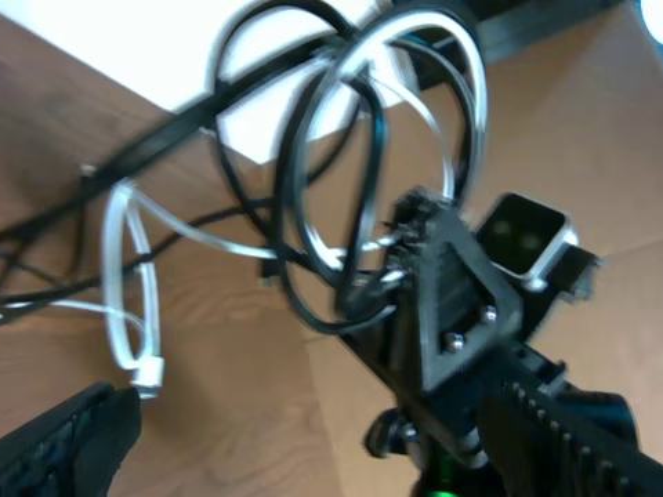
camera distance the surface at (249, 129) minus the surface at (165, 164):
19.5 cm
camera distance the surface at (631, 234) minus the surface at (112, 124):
18.9 cm
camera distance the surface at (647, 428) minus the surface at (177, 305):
15.3 cm
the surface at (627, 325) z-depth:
76.6 cm
